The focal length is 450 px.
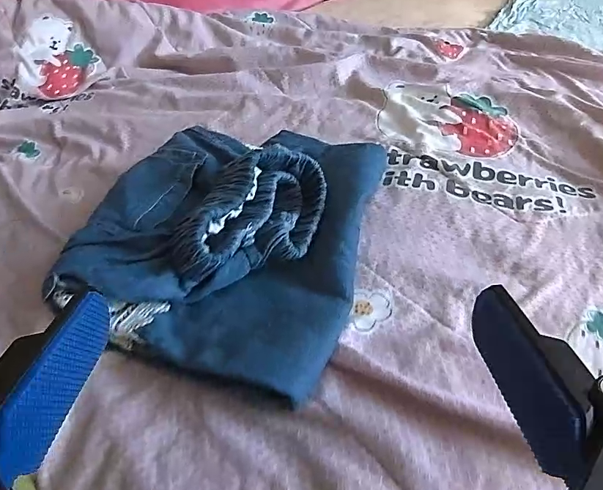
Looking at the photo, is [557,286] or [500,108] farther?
[500,108]

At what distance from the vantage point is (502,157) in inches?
14.83

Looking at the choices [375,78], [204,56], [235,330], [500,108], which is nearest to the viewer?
[235,330]

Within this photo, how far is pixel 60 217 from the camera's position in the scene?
1.196 feet

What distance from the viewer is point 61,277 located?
0.827ft

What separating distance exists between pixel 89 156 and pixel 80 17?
1.024ft

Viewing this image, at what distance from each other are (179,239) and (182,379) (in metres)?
0.083

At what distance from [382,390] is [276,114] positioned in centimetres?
32.0

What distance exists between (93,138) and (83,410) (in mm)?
340

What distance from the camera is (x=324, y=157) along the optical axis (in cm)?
35.0

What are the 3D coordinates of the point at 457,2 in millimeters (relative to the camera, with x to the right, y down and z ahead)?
(345, -508, 828)

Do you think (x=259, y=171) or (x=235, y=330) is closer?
(x=235, y=330)

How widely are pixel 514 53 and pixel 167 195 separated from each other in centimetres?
52.8

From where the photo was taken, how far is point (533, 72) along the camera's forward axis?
502 mm

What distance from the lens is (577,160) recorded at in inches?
14.27

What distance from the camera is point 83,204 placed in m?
0.383

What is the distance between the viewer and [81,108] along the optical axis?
0.531 metres

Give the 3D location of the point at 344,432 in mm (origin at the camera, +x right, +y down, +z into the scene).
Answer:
(22, 96, 215)

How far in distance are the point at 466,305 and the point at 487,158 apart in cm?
17.3

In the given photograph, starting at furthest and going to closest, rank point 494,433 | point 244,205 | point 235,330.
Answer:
point 244,205 → point 235,330 → point 494,433

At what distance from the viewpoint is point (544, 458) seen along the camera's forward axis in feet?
0.239

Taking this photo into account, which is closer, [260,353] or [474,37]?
[260,353]

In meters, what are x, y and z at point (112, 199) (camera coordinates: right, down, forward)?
(-0.134, -0.029, 0.301)
